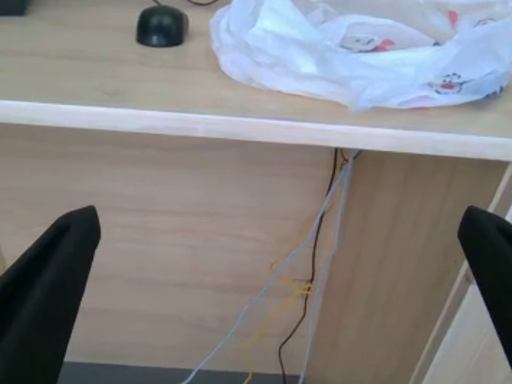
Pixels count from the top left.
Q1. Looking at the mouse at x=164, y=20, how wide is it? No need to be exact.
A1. Just about 0.05 m.

